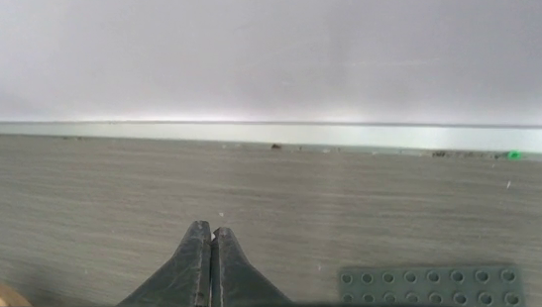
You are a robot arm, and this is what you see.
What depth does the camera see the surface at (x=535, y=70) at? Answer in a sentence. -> The estimated depth of the surface at (x=535, y=70) from the camera is 11.8 inches.
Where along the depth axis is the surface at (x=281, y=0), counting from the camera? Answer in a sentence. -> Relative to the camera, the surface at (x=281, y=0) sits at a depth of 10.6 inches.
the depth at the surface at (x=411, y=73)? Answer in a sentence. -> The picture puts the surface at (x=411, y=73) at a depth of 12.8 inches.
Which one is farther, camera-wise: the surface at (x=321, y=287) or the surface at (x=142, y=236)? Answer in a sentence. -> Between the surface at (x=321, y=287) and the surface at (x=142, y=236), the object deeper in the scene is the surface at (x=142, y=236).
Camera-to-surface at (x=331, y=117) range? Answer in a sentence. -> The z-distance from the camera to the surface at (x=331, y=117) is 16.3 inches.
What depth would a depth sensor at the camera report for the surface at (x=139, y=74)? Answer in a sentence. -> Along the camera's viewing axis, the surface at (x=139, y=74) is 15.5 inches out.
